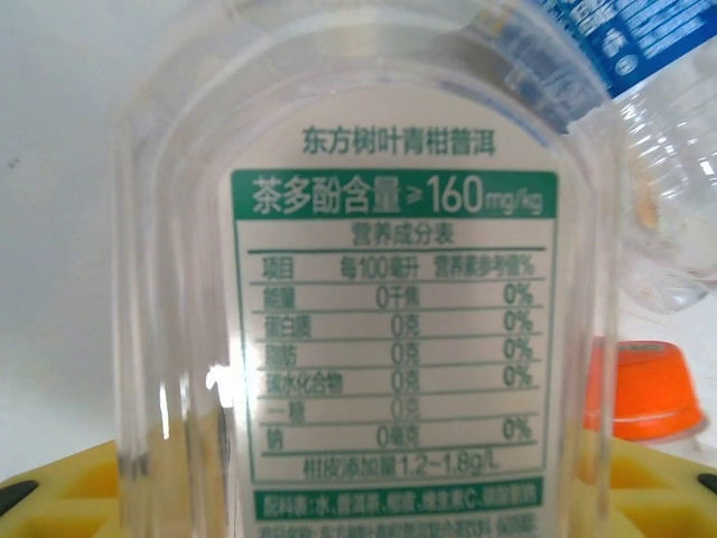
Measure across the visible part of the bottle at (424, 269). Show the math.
True size ≈ 15.9 cm
Edges: (114, 269), (615, 269)
Apparent size = 615 - 114 = 501 px
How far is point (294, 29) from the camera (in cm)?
13.8
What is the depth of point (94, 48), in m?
0.131
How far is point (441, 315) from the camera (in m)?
0.048
